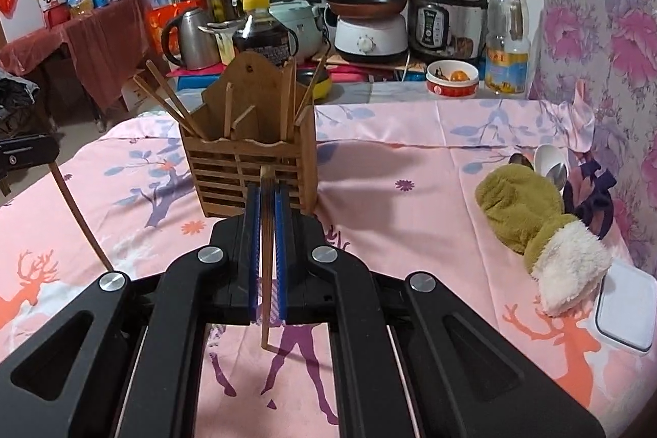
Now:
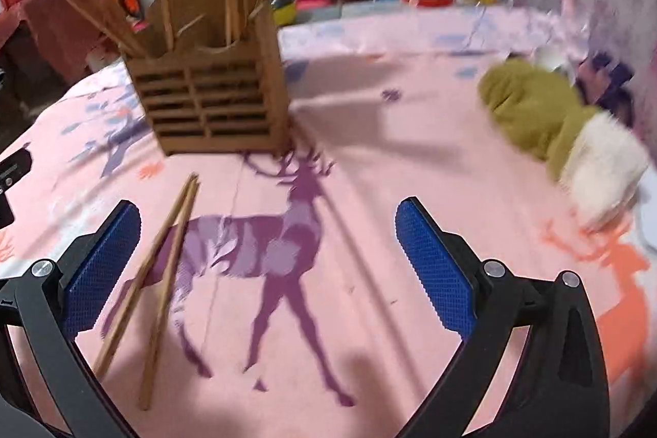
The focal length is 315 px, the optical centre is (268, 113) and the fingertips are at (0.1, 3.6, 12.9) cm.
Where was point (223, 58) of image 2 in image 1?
[270, 151]
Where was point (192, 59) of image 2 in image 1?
[243, 147]
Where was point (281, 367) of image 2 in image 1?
[289, 393]
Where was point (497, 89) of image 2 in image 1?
[490, 194]
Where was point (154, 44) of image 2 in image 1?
[208, 124]
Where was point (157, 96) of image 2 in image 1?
[207, 170]
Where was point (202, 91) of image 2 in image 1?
[247, 173]
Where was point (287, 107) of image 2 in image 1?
[315, 188]
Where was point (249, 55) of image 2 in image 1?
[292, 153]
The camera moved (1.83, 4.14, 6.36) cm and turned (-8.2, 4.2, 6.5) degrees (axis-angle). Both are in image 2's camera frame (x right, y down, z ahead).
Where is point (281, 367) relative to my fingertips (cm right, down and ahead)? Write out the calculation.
In image 1: (289, 393)
Lens distortion: too large to triangulate
Depth by eye ≈ 13.8 cm
Right of the camera ≈ 0.7 cm
Down from the camera ≈ 14.7 cm
Offset = (right, down, depth) - fingertips = (0.7, 14.7, 13.8) - (0.1, 3.6, 12.9) = (0.6, 11.1, 0.9) cm
If I closed now, would that point be between the fingertips? no
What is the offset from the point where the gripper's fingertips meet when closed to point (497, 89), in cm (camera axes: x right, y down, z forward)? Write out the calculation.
In image 1: (490, 194)
Lens distortion: too large to triangulate
Depth by eye ≈ 22.4 cm
Right of the camera ≈ 20.2 cm
Down from the camera ≈ -2.1 cm
Offset = (right, down, depth) - fingertips = (20.2, -2.1, 22.4) - (0.1, 3.6, 12.9) = (20.1, -5.7, 9.5) cm
If I closed now, would that point be between the fingertips? no
